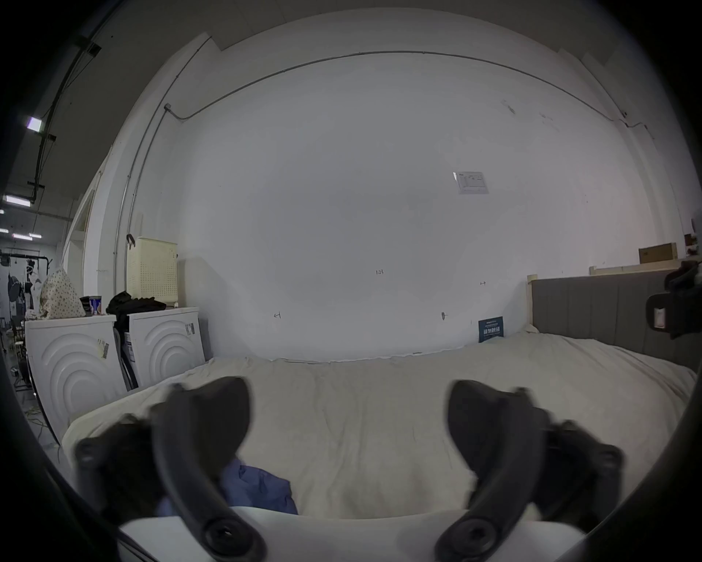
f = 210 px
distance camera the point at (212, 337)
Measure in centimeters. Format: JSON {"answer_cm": 129.3}
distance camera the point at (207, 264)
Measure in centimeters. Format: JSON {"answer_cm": 131.7}
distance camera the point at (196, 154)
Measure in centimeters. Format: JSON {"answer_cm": 140.4}
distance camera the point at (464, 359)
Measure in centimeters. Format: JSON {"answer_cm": 82.1}
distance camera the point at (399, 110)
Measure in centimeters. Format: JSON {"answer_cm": 116.4}
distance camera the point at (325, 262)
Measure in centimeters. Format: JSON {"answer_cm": 119.2}
